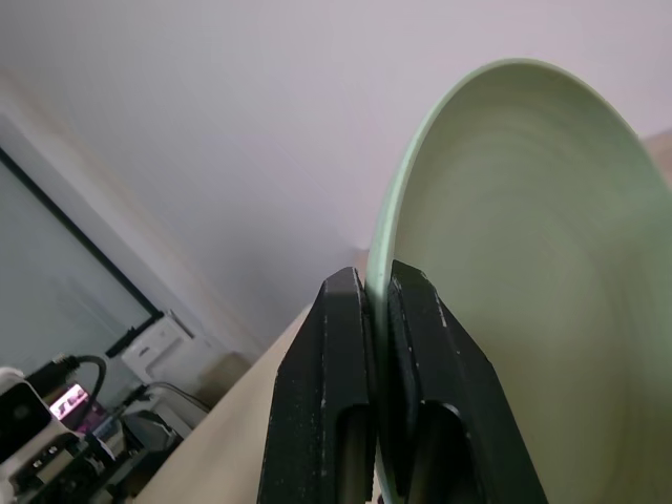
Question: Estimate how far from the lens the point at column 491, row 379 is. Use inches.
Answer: 2.5 inches.

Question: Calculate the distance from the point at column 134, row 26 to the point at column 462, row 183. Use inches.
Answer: About 39.3 inches apart.

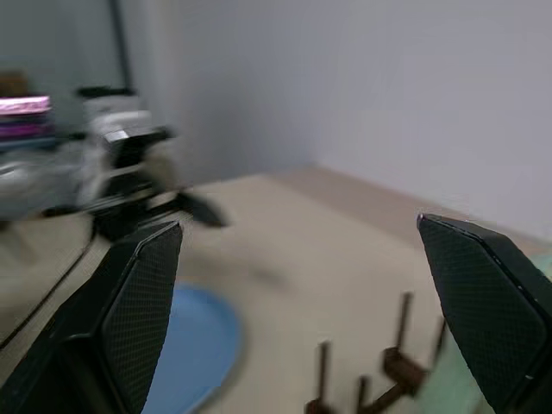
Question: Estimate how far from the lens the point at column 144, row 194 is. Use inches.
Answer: 14.0 inches.

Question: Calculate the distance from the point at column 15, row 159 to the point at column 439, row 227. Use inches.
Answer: About 15.3 inches apart.

